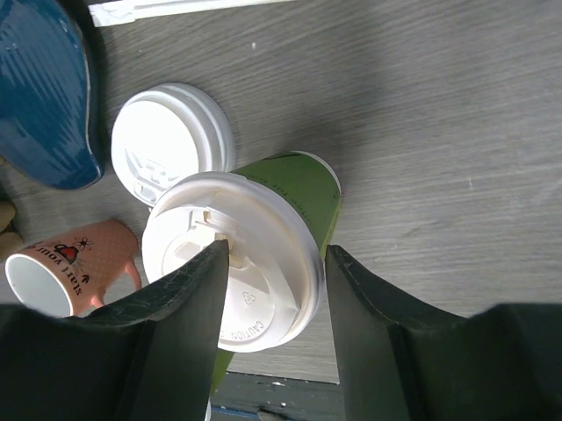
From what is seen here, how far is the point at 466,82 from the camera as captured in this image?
0.188 meters

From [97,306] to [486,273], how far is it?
29.4cm

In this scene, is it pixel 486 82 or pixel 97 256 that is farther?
pixel 97 256

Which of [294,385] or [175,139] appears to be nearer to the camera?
[175,139]

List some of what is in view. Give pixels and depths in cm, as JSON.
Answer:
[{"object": "lidded green cup", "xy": [299, 193], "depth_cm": 16.4}, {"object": "white lid", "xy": [170, 150], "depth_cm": 24.0}]

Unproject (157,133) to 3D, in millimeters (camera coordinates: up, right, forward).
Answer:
(53, -87, 239)

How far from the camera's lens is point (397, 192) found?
225 mm

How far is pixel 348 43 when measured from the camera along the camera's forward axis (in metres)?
0.201

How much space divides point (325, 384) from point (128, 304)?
0.945 ft

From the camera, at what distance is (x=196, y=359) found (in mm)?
93

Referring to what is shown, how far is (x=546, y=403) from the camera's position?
3.1 cm

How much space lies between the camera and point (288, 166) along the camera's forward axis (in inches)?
7.62

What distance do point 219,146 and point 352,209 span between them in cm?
10.3

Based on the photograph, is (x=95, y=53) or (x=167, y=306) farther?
(x=95, y=53)

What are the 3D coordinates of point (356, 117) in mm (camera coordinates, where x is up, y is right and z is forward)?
(58, 46, 216)

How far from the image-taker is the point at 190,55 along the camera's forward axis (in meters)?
0.240

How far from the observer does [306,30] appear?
8.13 inches

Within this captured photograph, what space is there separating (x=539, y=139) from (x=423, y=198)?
68 mm
